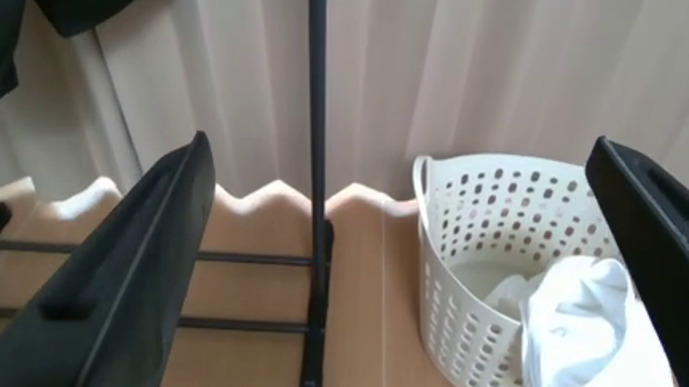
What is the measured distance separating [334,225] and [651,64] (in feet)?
2.506

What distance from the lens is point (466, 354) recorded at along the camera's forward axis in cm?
86.1

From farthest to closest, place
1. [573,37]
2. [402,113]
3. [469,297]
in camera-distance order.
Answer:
[402,113]
[573,37]
[469,297]

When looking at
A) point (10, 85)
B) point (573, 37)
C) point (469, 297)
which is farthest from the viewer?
point (573, 37)

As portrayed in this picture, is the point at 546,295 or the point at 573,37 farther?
the point at 573,37

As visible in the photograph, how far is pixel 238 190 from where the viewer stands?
1261mm

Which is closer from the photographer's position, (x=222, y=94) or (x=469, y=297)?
(x=469, y=297)

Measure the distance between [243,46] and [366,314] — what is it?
1.959 feet

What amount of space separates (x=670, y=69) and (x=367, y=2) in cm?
61.4

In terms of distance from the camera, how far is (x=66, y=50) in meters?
0.978

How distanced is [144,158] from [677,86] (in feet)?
3.734

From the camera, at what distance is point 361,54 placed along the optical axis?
1.058 meters

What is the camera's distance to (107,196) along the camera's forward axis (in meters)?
1.292

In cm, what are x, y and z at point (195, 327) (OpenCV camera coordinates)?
(-29.4, 26.5, 105.1)

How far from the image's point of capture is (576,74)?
1.022 metres

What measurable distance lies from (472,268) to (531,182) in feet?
0.811

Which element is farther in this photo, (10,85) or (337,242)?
(337,242)

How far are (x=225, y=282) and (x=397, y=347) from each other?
39.2 centimetres

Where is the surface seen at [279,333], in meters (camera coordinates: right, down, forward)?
(-0.128, 0.281, 1.060)

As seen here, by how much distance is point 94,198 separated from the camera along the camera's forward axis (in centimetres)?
128.8

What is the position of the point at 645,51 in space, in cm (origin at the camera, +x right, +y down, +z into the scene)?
(58.1, -27.4, 97.5)

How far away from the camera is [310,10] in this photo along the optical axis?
0.645m

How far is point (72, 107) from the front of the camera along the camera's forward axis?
111.0cm
